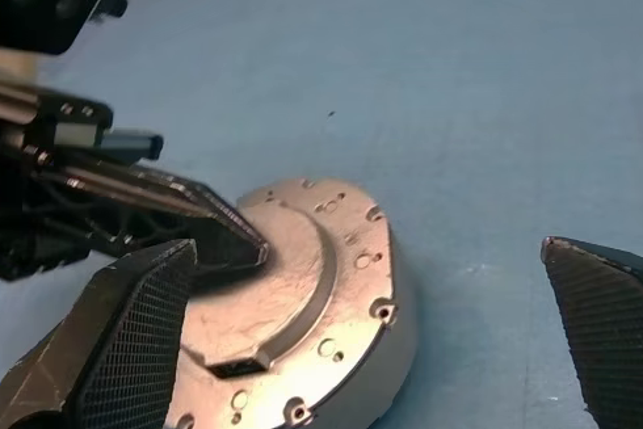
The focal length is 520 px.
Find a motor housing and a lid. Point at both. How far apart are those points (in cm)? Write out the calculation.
Motor housing: at (336, 413), depth ≈ 13.8 cm
Lid: at (349, 226), depth ≈ 16.7 cm
Gap in the image plane ≈ 4.9 cm
Depth gap = 16.7 - 13.8 = 2.9 cm
Distance = √(gap in the image plane² + depth gap²) = √(4.9² + 2.9²) = 5.7 cm
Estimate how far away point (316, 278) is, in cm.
14.6
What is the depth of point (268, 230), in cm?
16.5
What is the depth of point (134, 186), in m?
0.143
